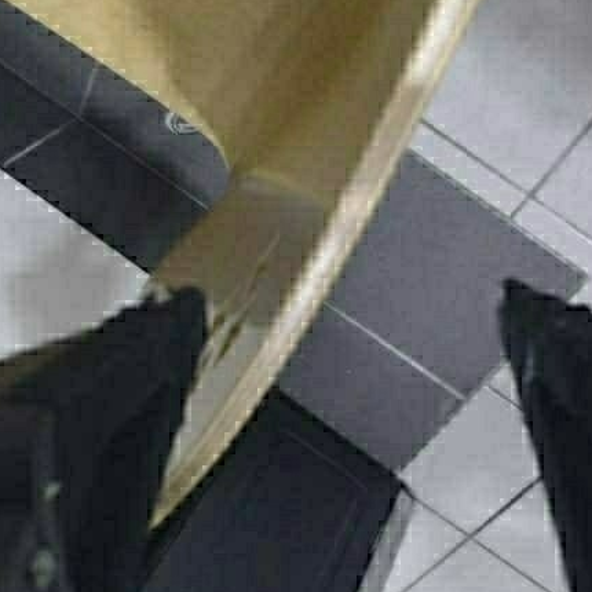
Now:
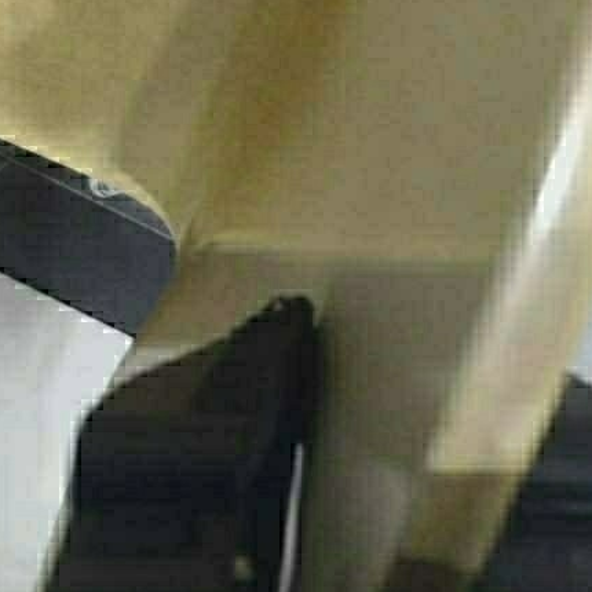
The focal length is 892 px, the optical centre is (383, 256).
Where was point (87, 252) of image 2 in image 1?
[130, 201]
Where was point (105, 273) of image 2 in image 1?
[143, 221]
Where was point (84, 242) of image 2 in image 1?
[129, 193]
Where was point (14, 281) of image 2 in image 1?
[65, 213]
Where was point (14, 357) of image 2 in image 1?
[57, 274]
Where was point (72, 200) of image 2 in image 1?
[123, 156]
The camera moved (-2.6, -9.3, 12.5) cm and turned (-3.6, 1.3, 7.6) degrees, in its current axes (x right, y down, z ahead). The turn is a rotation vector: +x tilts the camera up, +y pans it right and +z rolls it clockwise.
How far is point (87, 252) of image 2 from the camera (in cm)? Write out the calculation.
In image 1: (130, 201)
Lens distortion: small
Without the rotation = (130, 201) rotated by (3.6, -1.3, -7.6) degrees = (98, 180)
Parallax in y = 180 - 252 = -72 px
Pixels from centre = 180 - 256 = -76 px
Depth = (focal length * move down - pixels from centre * move ahead) / parallax = (892 * (-9.3) - (-76) * 12.5) / (-72) = (-8295.6 - (-950)) / (-72) = -7345.6 / (-72) = 102.0 cm
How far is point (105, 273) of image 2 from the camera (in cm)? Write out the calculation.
In image 1: (143, 221)
Lens distortion: small
Without the rotation = (143, 221) rotated by (3.6, -1.3, -7.6) degrees = (114, 198)
Parallax in y = 198 - 273 = -75 px
Pixels from centre = 198 - 256 = -58 px
Depth = (focal length * move down - pixels from centre * move ahead) / parallax = (892 * (-9.3) - (-58) * 12.5) / (-75) = (-8295.6 - (-725)) / (-75) = -7570.6 / (-75) = 100.9 cm
